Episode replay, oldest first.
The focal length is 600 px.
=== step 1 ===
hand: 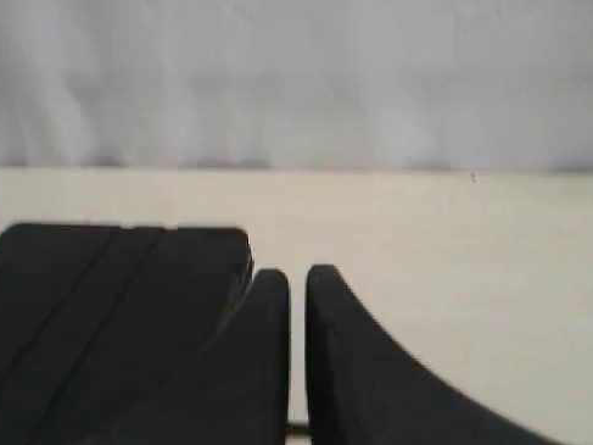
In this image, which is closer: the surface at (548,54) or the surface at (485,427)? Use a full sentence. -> In the comparison between the surface at (548,54) and the surface at (485,427), the closer to the camera is the surface at (485,427).
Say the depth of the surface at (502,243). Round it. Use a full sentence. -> Measured from the camera, the surface at (502,243) is 60 cm away.
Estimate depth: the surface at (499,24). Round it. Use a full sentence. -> In camera coordinates, the surface at (499,24) has a depth of 67 cm.
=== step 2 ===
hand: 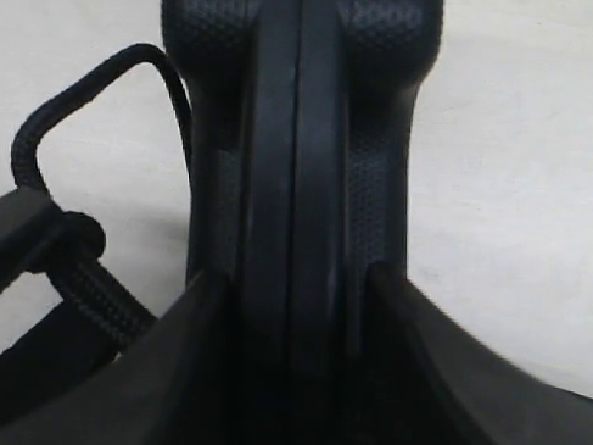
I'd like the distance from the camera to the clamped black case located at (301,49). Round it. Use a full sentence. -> From where the picture was taken, the clamped black case located at (301,49) is about 11 cm away.
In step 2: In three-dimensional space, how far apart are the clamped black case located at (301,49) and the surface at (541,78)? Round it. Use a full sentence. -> The estimated distance from the surface at (541,78) to the clamped black case located at (301,49) is 26 cm.
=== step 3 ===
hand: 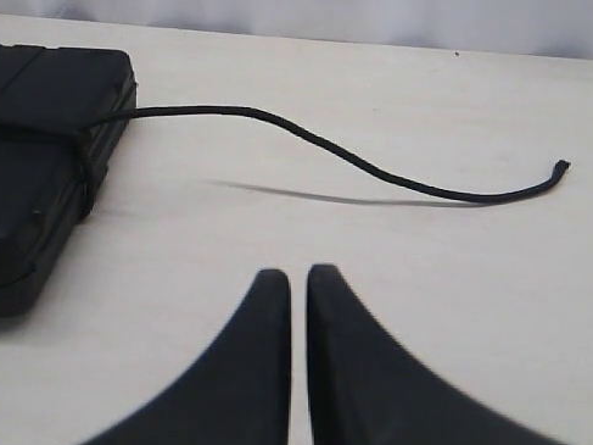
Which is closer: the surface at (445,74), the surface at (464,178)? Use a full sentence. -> In the depth comparison of the surface at (445,74) and the surface at (464,178), the closer one is the surface at (464,178).
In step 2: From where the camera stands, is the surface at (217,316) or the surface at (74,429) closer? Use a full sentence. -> Out of the surface at (217,316) and the surface at (74,429), closest to the camera is the surface at (74,429).
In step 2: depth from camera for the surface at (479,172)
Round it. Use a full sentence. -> Relative to the camera, the surface at (479,172) sits at a depth of 33 cm.
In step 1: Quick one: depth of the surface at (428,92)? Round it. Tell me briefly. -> The camera depth at the surface at (428,92) is 72 cm.
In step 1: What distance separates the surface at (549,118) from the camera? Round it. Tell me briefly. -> The surface at (549,118) sits 73 cm from the camera.
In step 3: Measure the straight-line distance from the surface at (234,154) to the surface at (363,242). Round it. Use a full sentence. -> A straight line from the surface at (234,154) to the surface at (363,242) would be 14 cm long.
